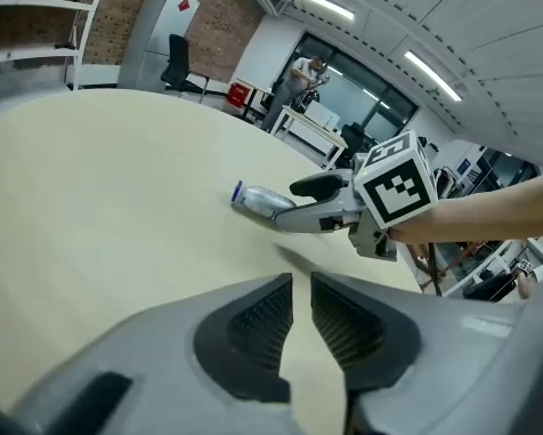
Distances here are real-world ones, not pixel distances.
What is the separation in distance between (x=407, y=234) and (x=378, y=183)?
0.100 meters

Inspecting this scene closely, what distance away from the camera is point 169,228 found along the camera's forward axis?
18.5 centimetres

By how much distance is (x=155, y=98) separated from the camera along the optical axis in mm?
372

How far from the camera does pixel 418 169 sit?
122mm

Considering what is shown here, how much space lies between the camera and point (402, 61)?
1956 millimetres

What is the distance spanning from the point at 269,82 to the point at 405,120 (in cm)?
359.1

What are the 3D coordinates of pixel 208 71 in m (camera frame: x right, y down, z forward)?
(-1.499, -3.088, 2.920)

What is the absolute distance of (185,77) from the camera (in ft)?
4.840

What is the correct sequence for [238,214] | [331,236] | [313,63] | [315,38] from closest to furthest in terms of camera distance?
[238,214] < [331,236] < [313,63] < [315,38]

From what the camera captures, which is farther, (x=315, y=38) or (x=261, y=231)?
(x=315, y=38)

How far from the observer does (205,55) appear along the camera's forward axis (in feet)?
8.256

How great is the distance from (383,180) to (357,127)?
321.1 centimetres

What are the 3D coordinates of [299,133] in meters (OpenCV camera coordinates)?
(0.663, -2.100, 3.918)

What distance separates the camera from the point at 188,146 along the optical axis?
1.010ft

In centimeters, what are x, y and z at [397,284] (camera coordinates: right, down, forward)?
(26.5, 15.6, 30.8)

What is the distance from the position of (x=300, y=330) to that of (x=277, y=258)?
0.093m

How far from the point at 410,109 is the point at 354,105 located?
1.452 meters

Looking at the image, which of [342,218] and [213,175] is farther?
[213,175]

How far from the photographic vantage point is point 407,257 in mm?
2123

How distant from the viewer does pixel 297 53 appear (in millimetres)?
3091

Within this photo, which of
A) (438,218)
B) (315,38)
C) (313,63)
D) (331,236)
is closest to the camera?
(438,218)

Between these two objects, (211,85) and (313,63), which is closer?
(313,63)
